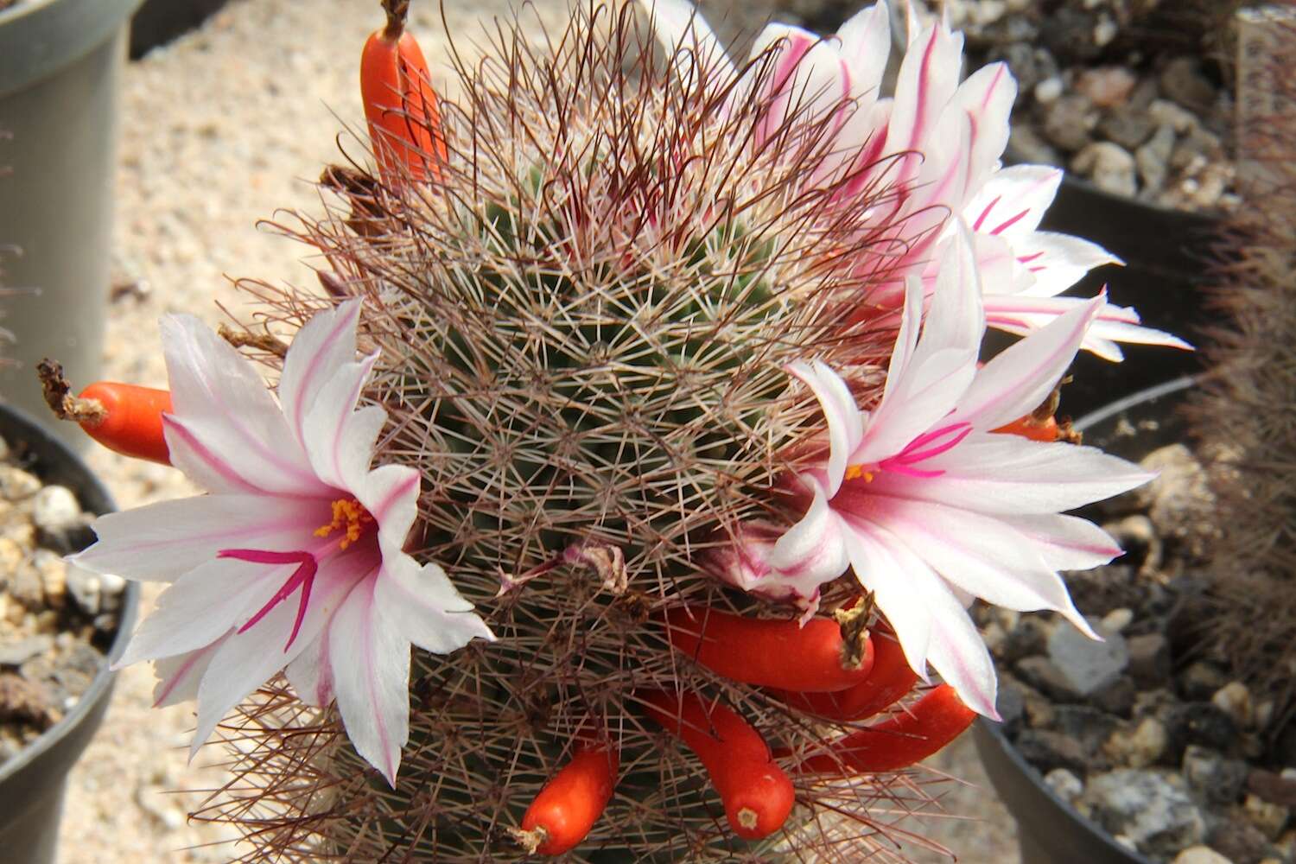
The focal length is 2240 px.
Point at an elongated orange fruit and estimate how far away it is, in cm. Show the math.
Location: (767, 651)
Opposite edges: (666, 630), (868, 671)
Apparent span = sqrt((868 - 666)^2 + (671 - 630)^2) = 206 px
Real span: about 1.5 cm
Depth = focal length * real span / apparent span = 2240 * 1.5 / 206 = 16.3 cm
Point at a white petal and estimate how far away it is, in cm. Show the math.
Location: (1015, 477)
Opposite edges: (870, 485), (1153, 474)
Apparent span = sqrt((1153 - 870)^2 + (485 - 474)^2) = 283 px
Real span: about 2.0 cm
Depth = focal length * real span / apparent span = 2240 * 2.0 / 283 = 15.8 cm
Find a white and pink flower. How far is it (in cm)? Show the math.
Location: (285, 542)
Opposite edges: (196, 320), (390, 778)
Apparent span = sqrt((390 - 196)^2 + (778 - 320)^2) = 497 px
Real span: about 3.5 cm
Depth = focal length * real span / apparent span = 2240 * 3.5 / 497 = 15.8 cm
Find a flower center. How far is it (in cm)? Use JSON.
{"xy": [914, 454], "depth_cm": 15.7}
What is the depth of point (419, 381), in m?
0.175
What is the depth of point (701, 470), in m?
0.170
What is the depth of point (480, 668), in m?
0.175
